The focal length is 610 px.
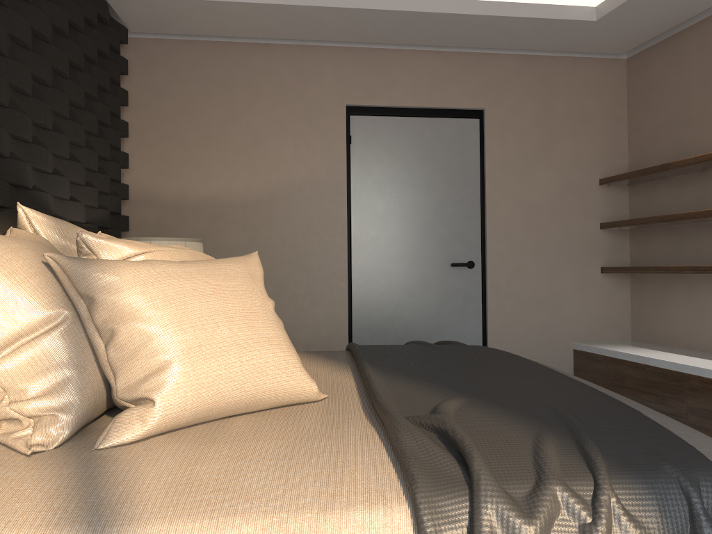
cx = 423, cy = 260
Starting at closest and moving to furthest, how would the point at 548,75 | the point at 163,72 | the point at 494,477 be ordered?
the point at 494,477 < the point at 163,72 < the point at 548,75

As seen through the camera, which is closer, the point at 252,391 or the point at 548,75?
the point at 252,391

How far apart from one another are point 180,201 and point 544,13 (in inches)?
105

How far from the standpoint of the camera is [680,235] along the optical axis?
13.4 ft

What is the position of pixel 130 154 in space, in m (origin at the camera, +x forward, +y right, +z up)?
(4.05, -1.94, 0.71)

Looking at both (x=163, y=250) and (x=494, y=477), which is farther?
(x=163, y=250)

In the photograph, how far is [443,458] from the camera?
1.07 meters

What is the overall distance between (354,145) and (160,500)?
3.57 m

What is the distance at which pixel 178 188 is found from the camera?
161 inches

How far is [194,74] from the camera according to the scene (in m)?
4.12

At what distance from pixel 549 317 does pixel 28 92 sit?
3400 mm

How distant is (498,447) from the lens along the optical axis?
113 centimetres

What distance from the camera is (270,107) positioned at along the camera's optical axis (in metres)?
4.19

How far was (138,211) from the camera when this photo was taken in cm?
405

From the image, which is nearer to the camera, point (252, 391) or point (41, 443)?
point (41, 443)

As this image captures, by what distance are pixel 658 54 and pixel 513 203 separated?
1.43 m

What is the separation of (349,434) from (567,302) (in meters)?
3.49

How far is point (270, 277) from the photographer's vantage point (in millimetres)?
4180

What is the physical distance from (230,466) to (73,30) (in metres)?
2.96

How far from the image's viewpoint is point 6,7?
2.42m

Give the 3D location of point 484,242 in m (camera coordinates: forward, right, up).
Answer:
(4.45, 0.45, 0.14)

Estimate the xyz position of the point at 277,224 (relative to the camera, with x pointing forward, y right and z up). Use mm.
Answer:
(4191, -1001, 247)

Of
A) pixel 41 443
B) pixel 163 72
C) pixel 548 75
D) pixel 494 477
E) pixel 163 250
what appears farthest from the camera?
pixel 548 75
